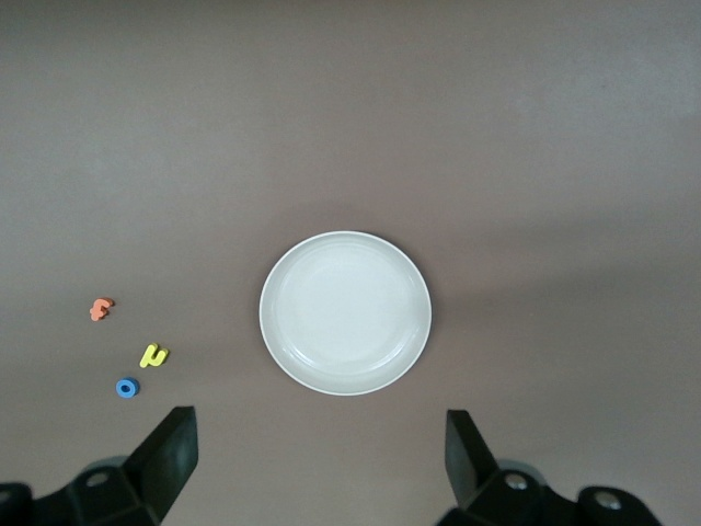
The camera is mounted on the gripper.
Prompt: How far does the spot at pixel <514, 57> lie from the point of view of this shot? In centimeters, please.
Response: 45.2 cm

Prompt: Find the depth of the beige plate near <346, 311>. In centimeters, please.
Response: 50.9 cm

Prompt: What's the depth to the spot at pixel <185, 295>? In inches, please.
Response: 20.2 in

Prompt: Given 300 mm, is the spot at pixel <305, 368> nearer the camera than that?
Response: nope

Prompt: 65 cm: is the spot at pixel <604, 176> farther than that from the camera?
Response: nope

